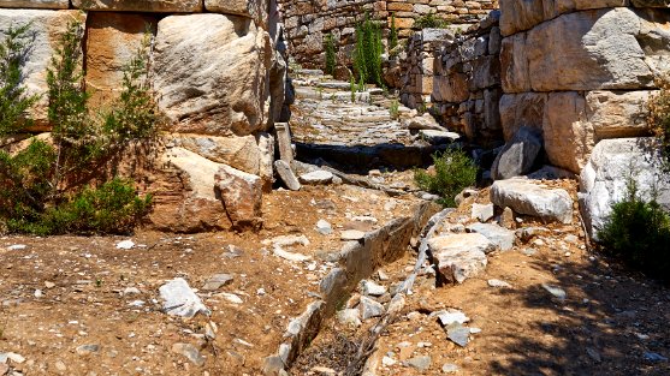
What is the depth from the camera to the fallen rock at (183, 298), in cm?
313.3
